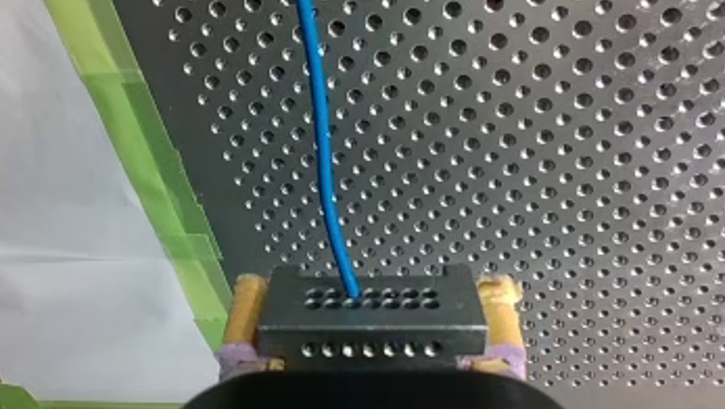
Q: Is point x=421, y=55 nearer the camera than point x=322, y=257 is? True or false?
A: true
Q: Tell me how far into the scene point x=385, y=182 sits, measured from the camera. I need it in inches. Reply in plain English.
A: Point x=385, y=182 lies at roughly 15.3 inches from the camera.
Q: Camera distance of point x=130, y=165 in inches? Reply in plain English.
A: Measured from the camera, point x=130, y=165 is 16.3 inches away.
Q: How far does point x=262, y=167 sit from point x=322, y=257 in inches? Reply in plain English.
A: The Euclidean distance from point x=322, y=257 to point x=262, y=167 measures 3.3 inches.
